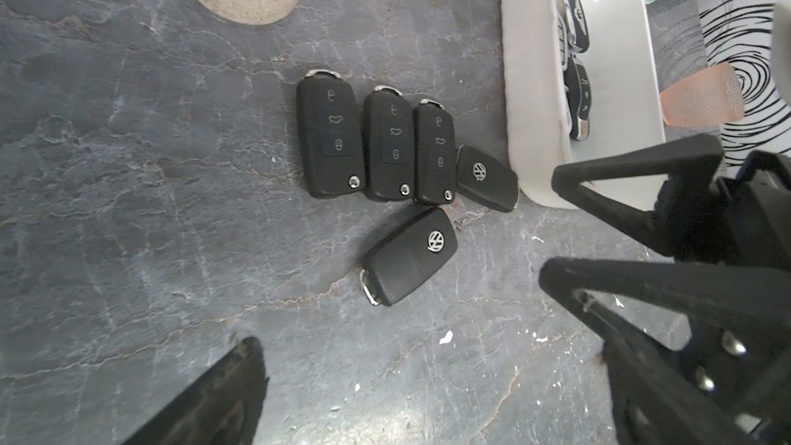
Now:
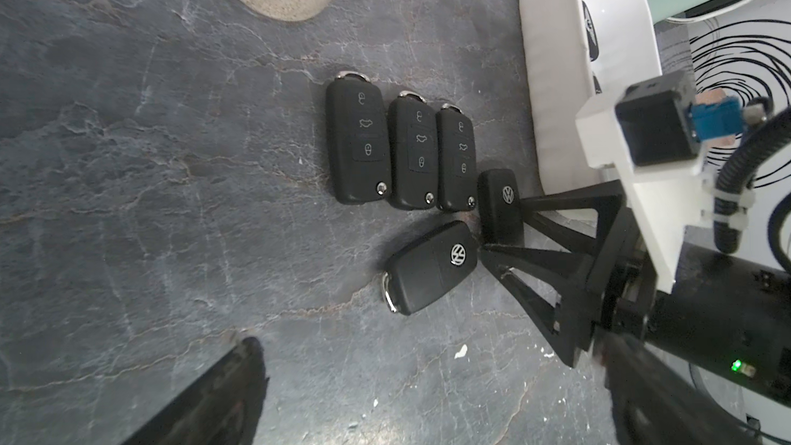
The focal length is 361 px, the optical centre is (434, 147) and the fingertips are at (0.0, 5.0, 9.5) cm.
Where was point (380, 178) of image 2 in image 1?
[352, 172]
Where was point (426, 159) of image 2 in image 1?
[401, 151]
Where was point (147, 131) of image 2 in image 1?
[121, 138]
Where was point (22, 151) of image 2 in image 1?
[3, 163]
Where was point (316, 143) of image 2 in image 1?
[289, 141]
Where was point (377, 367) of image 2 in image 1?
[358, 353]
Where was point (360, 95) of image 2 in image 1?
[330, 92]
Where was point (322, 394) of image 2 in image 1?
[302, 380]
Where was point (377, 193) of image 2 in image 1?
[349, 186]
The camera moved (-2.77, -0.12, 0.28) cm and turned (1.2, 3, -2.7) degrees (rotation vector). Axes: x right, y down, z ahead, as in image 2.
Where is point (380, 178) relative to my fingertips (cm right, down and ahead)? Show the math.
In image 1: (352, 172)
Lens distortion: small
With the camera's turn undone = (352, 172) rotated by (-1.2, -3, 2.7) degrees = (330, 176)
Disparity in x = 330 - 380 = -50 px
Pixels from centre = 330 - 434 = -104 px
Depth = (focal length · move right - pixels from centre · move ahead) / disparity = (361 · (-2.77) - (-104) · 0.28) / (-50) = (-999.97 - (-29.12)) / (-50) = -970.85 / (-50) = 19.4 cm
Right of the camera ≈ -2.9 cm
Down from the camera ≈ 1.5 cm
Offset = (right, down, depth) - fingertips = (-2.9, 1.5, 19.4) - (0.0, 5.0, 9.5) = (-2.9, -3.5, 9.9) cm
Would the fingertips close on that exact spot? no
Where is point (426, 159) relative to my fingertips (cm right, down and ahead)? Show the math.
In image 1: (401, 151)
Lens distortion: small
With the camera's turn undone = (401, 151) rotated by (-1.2, -3, 2.7) degrees = (381, 157)
Disparity in x = 381 - 426 = -45 px
Pixels from centre = 381 - 434 = -53 px
Depth = (focal length · move right - pixels from centre · move ahead) / disparity = (361 · (-2.77) - (-53) · 0.28) / (-45) = (-999.97 - (-14.84)) / (-45) = -985.13 / (-45) = 21.9 cm
Right of the camera = (x - centre x) · depth / focal length = (426 - 434) · 21.9 / 361 = -0.5 cm
Down from the camera = (y - centre y) · depth / focal length = (159 - 147) · 21.9 / 361 = 0.7 cm
Offset = (right, down, depth) - fingertips = (-0.5, 0.7, 21.9) - (0.0, 5.0, 9.5) = (-0.5, -4.3, 12.4) cm
Would the fingertips close on that exact spot? no
